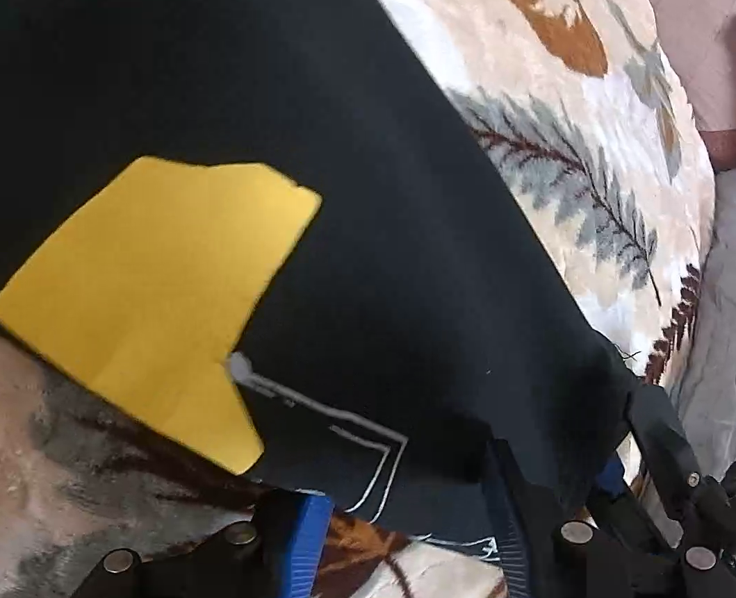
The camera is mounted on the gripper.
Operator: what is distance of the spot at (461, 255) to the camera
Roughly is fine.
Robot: Approx. 12 cm
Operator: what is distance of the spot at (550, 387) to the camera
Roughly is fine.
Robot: Approx. 15 cm
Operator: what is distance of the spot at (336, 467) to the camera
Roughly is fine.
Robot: Approx. 10 cm
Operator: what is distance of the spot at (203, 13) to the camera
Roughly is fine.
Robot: Approx. 7 cm
